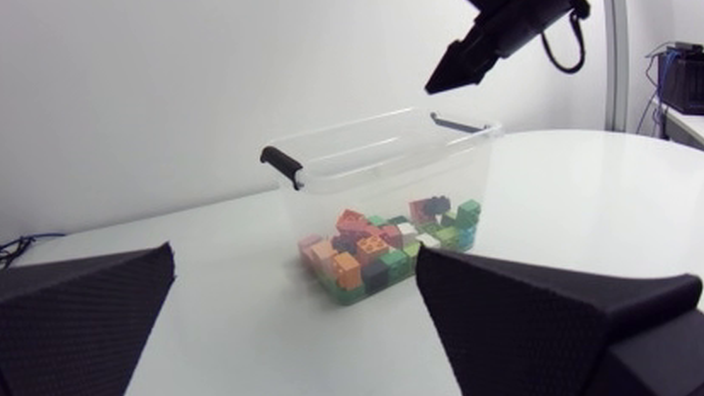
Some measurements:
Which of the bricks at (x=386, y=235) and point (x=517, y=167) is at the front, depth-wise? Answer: Looks like the bricks at (x=386, y=235).
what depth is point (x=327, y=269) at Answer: Point (x=327, y=269) sits about 45.5cm away.
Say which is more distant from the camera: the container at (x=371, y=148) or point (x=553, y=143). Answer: I'd go with point (x=553, y=143).
